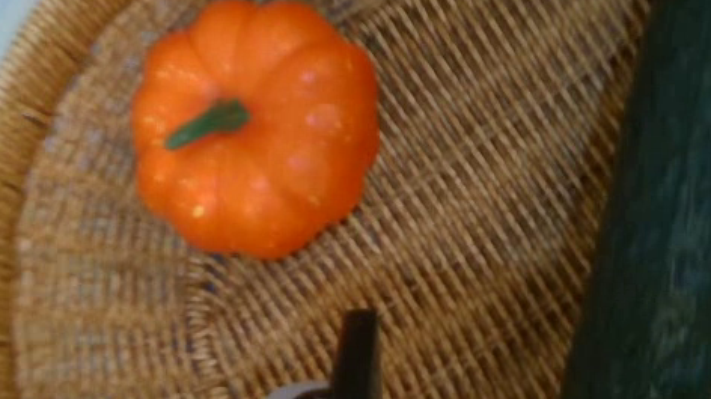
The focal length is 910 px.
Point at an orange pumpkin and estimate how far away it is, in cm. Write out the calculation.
Pixel: (258, 127)
Endpoints: (255, 5), (255, 256)
Span in the image = 256 - 5 = 251 px
Physical span ≈ 7.7 cm
Distance = focal length · physical span / span in the image = 910 · 7.7 / 251 = 27.9 cm
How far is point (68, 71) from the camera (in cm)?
28.7
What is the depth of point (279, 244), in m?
0.27
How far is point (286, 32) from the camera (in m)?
0.27
